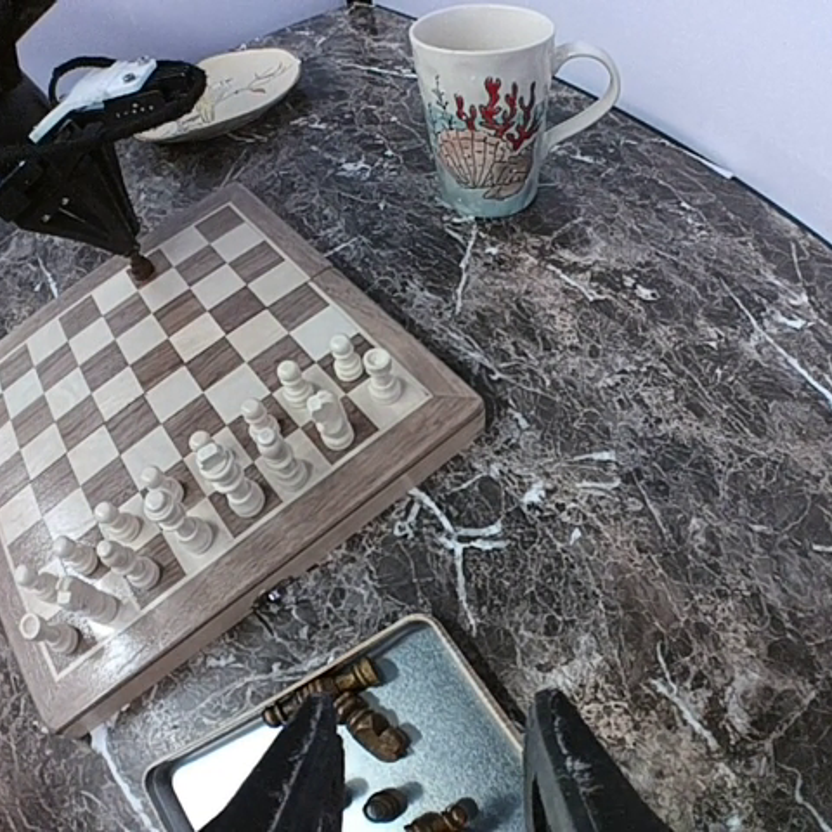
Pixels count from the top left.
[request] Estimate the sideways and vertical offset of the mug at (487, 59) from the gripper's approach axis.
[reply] To center the mug at (487, 59) on the tool axis, the gripper moves 3.1 centimeters right and 14.4 centimeters up.
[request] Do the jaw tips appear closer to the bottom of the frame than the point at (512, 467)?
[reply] Yep.
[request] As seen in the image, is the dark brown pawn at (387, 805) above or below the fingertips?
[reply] The dark brown pawn at (387, 805) appears below the fingertips in the image.
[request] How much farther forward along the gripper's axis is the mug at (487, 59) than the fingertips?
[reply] The forward distance from the fingertips along the gripper's pointing direction to the mug at (487, 59) is 29.9 centimeters.
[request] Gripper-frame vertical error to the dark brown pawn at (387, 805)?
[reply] The up/down move of the end effector in its own frame that lines it up with the dark brown pawn at (387, 805) is 16.0 centimeters down.
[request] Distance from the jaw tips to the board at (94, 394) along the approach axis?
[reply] Looking down the gripper's axis, the fingertips are behind the board at (94, 394) by 24.3 centimeters.
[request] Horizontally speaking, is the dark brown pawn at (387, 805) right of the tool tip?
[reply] nope
